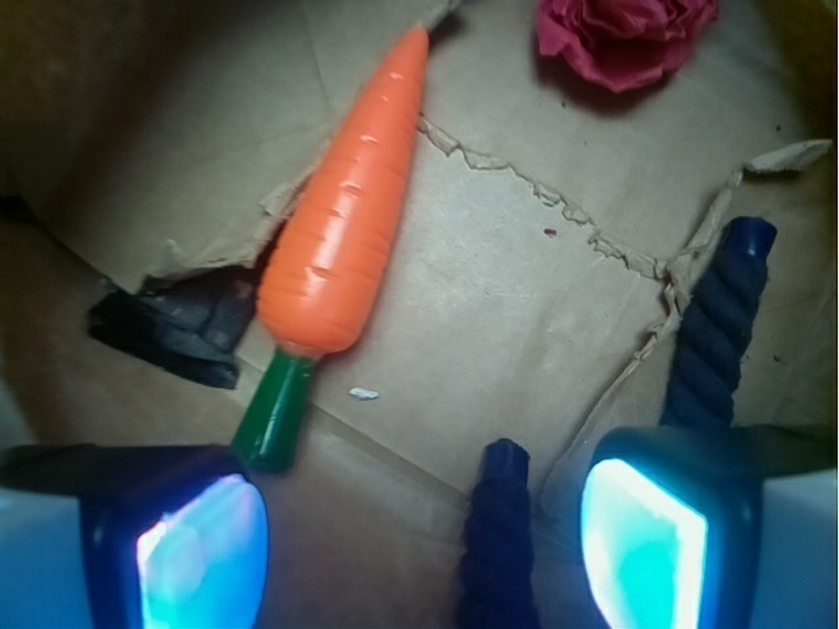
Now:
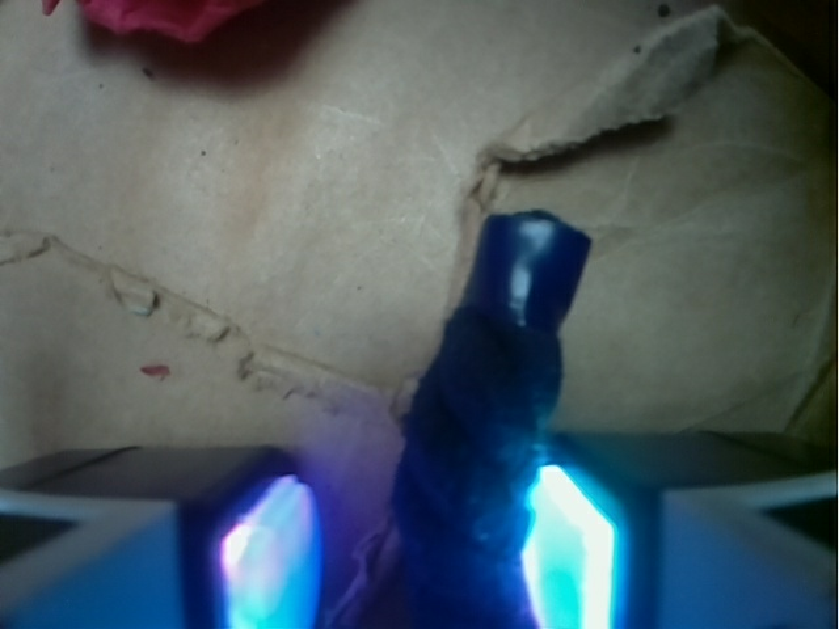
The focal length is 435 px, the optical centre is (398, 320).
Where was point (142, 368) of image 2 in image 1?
[543, 230]
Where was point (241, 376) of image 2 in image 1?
[589, 243]
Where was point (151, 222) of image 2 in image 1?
[559, 167]
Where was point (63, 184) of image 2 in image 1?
[517, 141]
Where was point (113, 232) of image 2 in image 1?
[540, 168]
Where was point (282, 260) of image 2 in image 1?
[615, 196]
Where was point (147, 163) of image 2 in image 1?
[560, 141]
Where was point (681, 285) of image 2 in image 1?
[780, 242]
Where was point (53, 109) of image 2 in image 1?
[514, 105]
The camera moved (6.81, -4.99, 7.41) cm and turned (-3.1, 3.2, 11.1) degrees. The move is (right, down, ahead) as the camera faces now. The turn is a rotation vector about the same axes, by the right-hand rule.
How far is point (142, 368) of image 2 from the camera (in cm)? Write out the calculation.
In image 1: (543, 230)
Lens distortion: small
Corrected for the turn = (543, 230) rotated by (3.1, -3.2, -11.1) degrees = (496, 183)
Disparity in x = 496 - 142 = 354 px
Pixels from centre = 496 - 398 = 98 px
Depth = (focal length * move right - pixels from centre * move ahead) / disparity = (435 * 6.81 - 98 * 7.41) / 354 = (2962.35 - 726.18) / 354 = 2236.17 / 354 = 6.3 cm
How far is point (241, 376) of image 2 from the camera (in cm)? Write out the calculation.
In image 1: (589, 243)
Lens distortion: small
Corrected for the turn = (589, 243) rotated by (3.1, -3.2, -11.1) degrees = (543, 188)
Disparity in x = 543 - 241 = 302 px
Pixels from centre = 543 - 398 = 145 px
Depth = (focal length * move right - pixels from centre * move ahead) / disparity = (435 * 6.81 - 145 * 7.41) / 302 = (2962.35 - 1074.45) / 302 = 1887.9 / 302 = 6.3 cm
